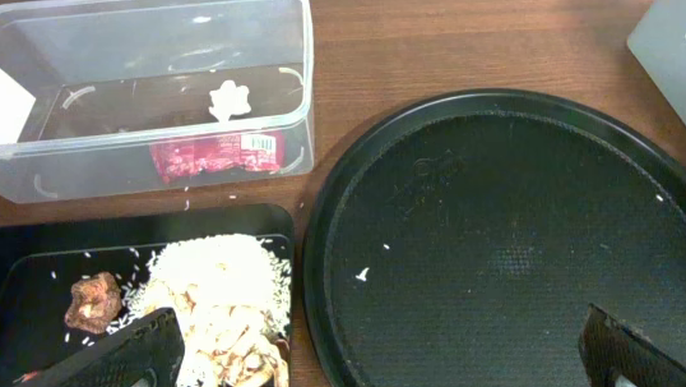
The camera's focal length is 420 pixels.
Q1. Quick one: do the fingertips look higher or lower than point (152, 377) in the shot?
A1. In the shot, the fingertips appear higher than point (152, 377).

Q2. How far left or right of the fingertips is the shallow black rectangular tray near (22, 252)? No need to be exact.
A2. I need to move sideways to line up with the shallow black rectangular tray, and the move is 32 centimeters left.

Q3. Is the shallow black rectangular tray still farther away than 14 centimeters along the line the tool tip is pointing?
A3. yes

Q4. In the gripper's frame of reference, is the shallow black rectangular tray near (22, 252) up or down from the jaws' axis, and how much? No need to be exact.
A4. The up/down offset of the shallow black rectangular tray near (22, 252) from the tool axis, in gripper coordinates, is 14 centimeters down.

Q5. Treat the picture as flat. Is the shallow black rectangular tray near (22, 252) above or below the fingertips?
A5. The shallow black rectangular tray near (22, 252) appears above the fingertips in the picture.

